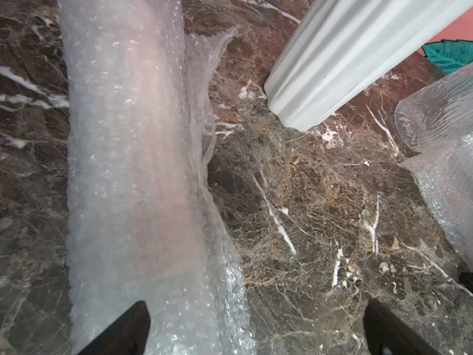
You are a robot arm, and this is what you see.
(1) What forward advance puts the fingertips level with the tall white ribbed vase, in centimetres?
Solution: ~11.5 cm
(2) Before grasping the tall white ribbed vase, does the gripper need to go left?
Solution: no
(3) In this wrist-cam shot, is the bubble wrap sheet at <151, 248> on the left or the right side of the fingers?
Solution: left
